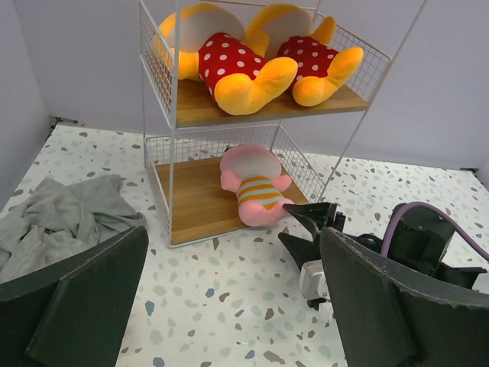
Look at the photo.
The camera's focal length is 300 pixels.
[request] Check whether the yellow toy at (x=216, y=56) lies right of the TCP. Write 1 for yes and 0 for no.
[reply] 0
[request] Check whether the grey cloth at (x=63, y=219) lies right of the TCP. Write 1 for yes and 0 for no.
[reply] 0
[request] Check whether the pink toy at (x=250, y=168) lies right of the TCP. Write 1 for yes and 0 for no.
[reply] 1
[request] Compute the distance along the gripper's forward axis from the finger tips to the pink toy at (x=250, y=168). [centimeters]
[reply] 31.2 cm
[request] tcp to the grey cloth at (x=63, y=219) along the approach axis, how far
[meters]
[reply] 0.167 m
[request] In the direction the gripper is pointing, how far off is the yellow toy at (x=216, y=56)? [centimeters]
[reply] 23.9 cm
